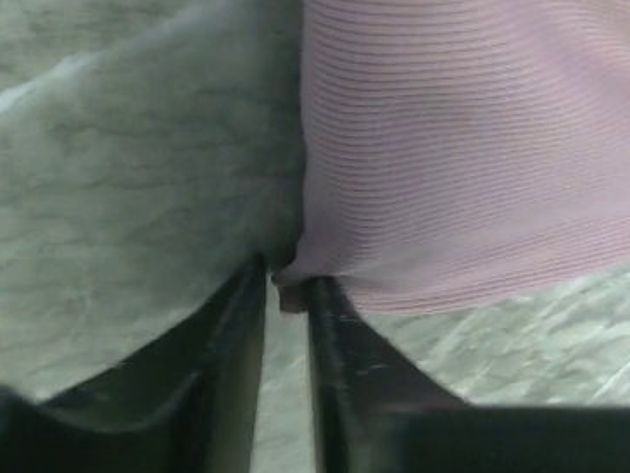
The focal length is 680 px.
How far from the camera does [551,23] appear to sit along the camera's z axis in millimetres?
125

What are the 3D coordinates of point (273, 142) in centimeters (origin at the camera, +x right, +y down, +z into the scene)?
(-0.8, -1.8, 13.1)

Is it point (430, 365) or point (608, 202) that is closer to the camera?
point (608, 202)

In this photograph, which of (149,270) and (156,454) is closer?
(156,454)

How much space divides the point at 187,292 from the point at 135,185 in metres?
0.032

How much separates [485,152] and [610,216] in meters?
0.059

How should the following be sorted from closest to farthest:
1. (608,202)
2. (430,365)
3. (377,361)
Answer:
(377,361), (608,202), (430,365)

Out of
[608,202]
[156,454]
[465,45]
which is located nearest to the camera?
[156,454]

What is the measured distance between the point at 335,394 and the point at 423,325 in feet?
0.379

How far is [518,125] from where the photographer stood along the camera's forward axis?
135 millimetres

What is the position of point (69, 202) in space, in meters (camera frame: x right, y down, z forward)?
(-0.044, -0.006, 0.122)

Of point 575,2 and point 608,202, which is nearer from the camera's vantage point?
point 575,2

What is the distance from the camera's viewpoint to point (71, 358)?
0.148 meters

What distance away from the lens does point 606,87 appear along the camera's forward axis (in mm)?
141

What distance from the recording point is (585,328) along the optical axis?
232 millimetres

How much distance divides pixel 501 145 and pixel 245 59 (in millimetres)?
56

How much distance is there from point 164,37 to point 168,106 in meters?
0.013

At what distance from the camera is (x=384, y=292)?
0.163 m

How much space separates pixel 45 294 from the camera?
134 mm

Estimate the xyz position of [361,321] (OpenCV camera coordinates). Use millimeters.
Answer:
(7, 13, 108)

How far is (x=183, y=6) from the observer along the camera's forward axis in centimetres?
10.6

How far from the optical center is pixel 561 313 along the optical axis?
0.218m
